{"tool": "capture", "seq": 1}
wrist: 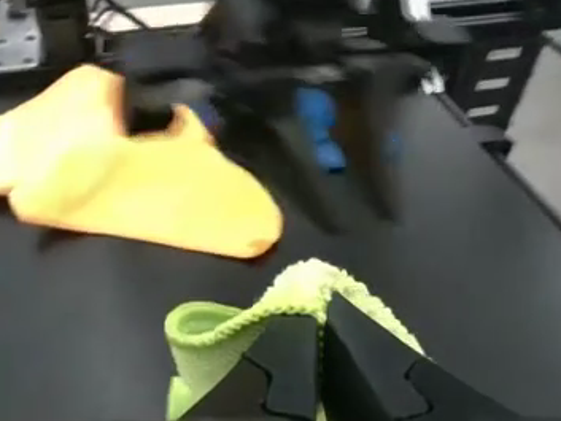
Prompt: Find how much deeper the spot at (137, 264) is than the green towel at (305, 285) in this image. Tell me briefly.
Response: Roughly 0.254 m farther from the camera.

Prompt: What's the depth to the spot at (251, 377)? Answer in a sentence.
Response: That's 0.067 m.

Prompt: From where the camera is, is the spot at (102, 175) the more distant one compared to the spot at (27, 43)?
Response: No

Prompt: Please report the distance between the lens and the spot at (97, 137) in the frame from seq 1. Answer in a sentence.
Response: That's 0.388 m.

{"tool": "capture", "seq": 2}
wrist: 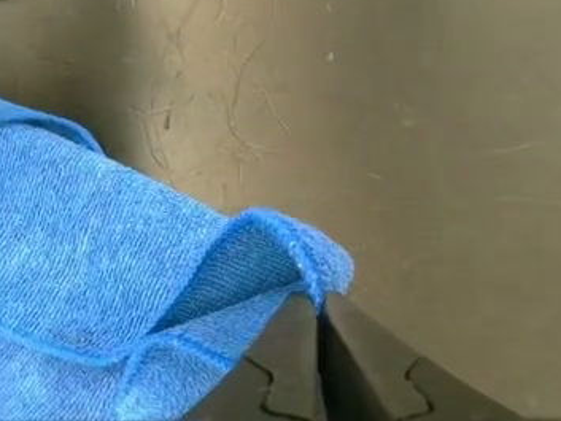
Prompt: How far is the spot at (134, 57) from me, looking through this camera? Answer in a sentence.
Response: It's about 0.220 m away.

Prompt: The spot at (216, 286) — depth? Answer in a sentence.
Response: It's roughly 0.162 m from the lens.

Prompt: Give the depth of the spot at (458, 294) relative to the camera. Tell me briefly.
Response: Roughly 0.185 m from the viewpoint.

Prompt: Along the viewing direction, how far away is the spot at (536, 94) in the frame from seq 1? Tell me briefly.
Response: 2.202 m or so.

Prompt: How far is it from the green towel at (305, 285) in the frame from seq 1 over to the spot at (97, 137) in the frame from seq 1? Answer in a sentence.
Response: They're about 0.324 m apart.

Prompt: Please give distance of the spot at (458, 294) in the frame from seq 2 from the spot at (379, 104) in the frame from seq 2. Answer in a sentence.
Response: It comes to 0.081 m.

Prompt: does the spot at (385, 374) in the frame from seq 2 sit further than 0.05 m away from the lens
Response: Yes

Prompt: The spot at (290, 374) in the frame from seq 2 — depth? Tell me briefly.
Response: Estimated at 0.069 m.

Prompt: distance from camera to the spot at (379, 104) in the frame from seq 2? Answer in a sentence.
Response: I'd say 0.210 m.

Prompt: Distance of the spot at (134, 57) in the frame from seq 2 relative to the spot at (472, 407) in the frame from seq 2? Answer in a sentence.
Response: That's roughly 0.201 m.

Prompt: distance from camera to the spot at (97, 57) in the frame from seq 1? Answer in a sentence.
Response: The spot at (97, 57) in the frame from seq 1 sits about 0.549 m away.

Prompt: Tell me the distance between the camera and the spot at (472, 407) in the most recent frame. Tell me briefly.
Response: 0.060 m or so.

